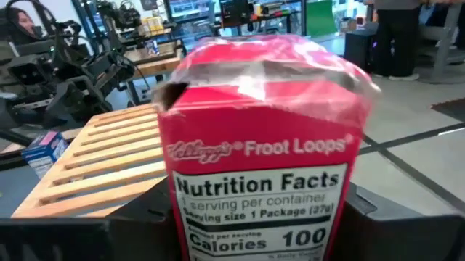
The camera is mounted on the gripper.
Right now, the box at (265, 98) is 63 mm from the gripper tips.
